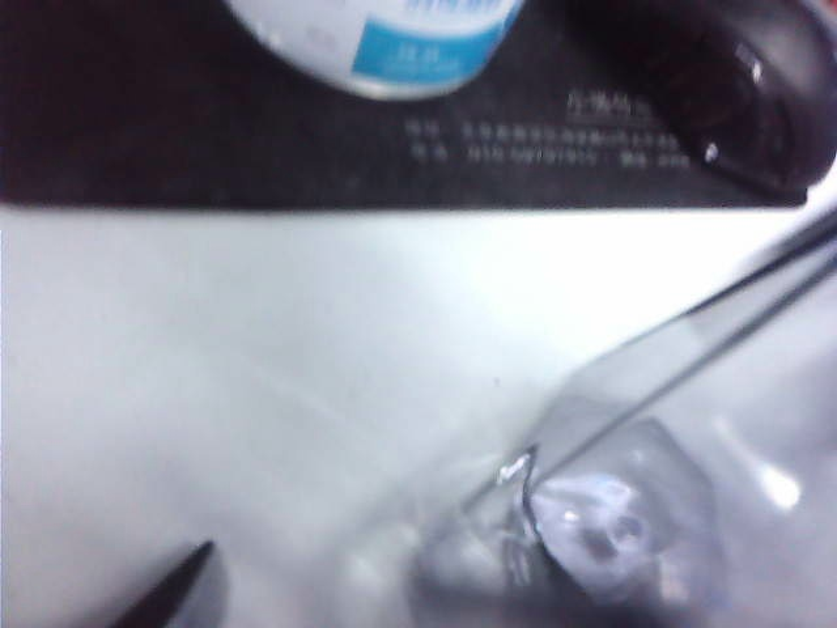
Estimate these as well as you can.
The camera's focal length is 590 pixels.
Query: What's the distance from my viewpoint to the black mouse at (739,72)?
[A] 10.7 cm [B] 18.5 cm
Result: B
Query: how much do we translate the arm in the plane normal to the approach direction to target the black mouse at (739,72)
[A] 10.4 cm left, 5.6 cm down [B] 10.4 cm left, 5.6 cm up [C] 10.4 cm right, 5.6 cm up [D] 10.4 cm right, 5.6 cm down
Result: C
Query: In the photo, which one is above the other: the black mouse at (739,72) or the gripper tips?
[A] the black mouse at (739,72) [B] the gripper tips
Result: A
